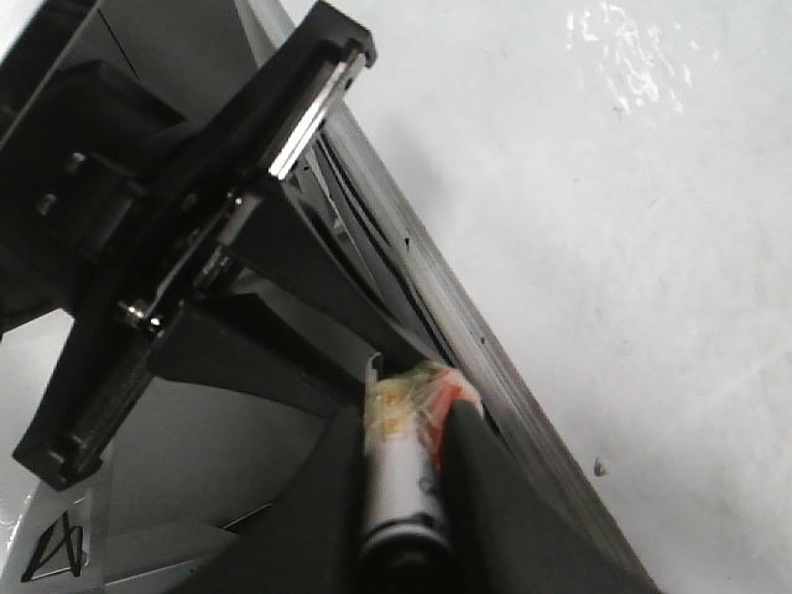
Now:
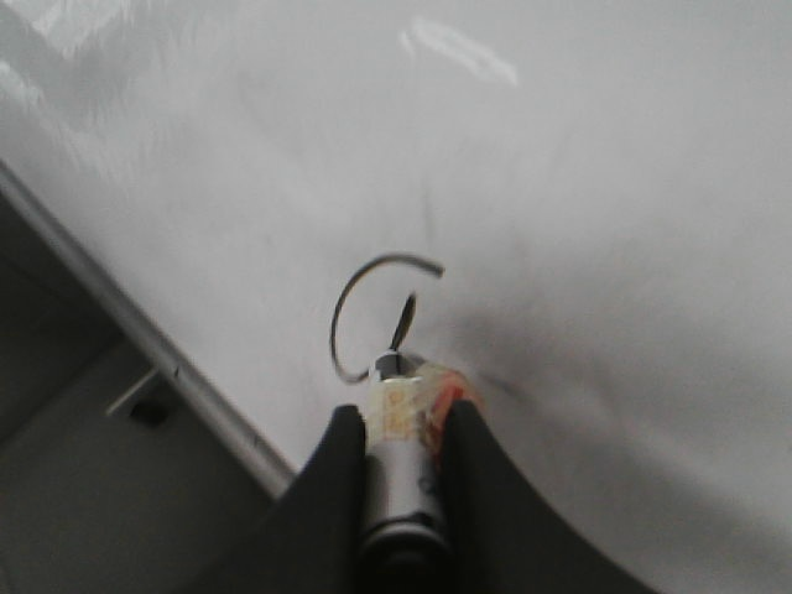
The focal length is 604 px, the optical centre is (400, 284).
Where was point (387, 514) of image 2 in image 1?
moved
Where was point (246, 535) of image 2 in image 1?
on the gripper
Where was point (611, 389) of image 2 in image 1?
out of view
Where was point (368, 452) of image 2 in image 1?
on the gripper
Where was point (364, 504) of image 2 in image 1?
on the gripper
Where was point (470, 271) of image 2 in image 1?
out of view
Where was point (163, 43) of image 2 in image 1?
out of view
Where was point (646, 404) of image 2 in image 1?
out of view
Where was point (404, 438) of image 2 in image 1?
moved
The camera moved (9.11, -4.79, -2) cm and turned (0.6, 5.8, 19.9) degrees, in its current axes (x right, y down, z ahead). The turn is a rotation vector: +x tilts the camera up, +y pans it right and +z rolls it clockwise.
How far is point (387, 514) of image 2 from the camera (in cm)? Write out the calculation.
Match in image 1: it moved, so can't triangulate
Estimated depth ≈ 8.7 cm
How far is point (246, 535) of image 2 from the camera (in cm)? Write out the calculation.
Match in image 1: it moves with the camera, so can't triangulate
Estimated depth ≈ 7.2 cm
